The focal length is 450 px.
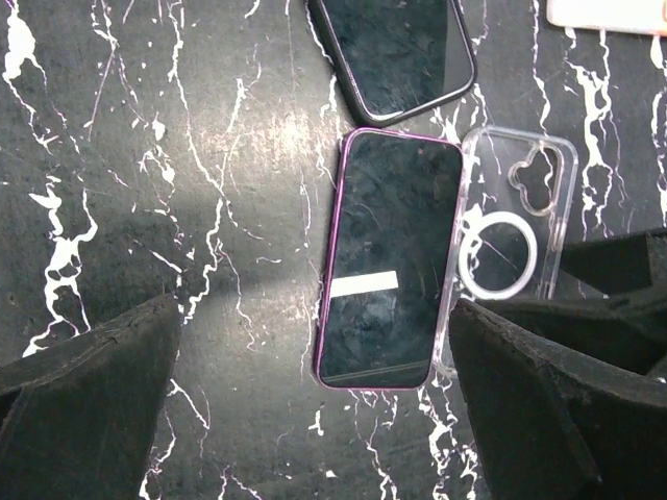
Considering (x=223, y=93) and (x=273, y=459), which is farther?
(x=273, y=459)

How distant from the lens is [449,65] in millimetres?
250

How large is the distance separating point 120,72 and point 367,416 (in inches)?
9.07

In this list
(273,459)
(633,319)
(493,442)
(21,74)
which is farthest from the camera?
(273,459)

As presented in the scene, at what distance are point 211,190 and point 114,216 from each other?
0.160ft

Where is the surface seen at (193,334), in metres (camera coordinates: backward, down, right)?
(-0.236, 0.045, -0.075)

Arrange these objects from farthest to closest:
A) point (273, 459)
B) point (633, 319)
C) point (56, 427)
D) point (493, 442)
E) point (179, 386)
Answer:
point (273, 459) → point (179, 386) → point (633, 319) → point (493, 442) → point (56, 427)

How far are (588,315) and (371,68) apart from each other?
0.512ft

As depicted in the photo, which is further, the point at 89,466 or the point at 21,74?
the point at 21,74

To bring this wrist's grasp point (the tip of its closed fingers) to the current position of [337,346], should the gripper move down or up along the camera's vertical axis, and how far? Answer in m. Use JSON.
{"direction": "down", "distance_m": 0.036}

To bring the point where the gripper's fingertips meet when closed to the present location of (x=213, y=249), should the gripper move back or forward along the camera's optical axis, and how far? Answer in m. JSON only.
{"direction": "forward", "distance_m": 0.085}

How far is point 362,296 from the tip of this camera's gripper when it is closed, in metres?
0.110

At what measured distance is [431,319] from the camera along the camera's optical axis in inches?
10.55

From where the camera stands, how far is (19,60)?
19.9 centimetres

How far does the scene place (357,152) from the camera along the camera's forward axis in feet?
0.797

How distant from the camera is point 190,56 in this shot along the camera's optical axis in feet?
0.720

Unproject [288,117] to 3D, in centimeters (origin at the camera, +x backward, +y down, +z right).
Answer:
(-23.7, -7.0, -2.4)

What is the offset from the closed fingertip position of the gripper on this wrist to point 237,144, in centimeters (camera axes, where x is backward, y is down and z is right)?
(-8.2, -7.3, -4.3)

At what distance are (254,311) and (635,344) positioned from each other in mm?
173

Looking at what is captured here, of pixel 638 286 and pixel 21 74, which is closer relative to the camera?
pixel 21 74

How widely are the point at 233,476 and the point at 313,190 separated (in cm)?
16.8

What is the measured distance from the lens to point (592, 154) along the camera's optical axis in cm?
29.4

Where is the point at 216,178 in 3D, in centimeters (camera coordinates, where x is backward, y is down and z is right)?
(-23.0, -3.7, -6.0)

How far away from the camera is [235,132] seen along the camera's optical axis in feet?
0.754

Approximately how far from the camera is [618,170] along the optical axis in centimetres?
30.1

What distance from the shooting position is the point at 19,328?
21.3 centimetres

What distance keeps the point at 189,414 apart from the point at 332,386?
0.266 feet
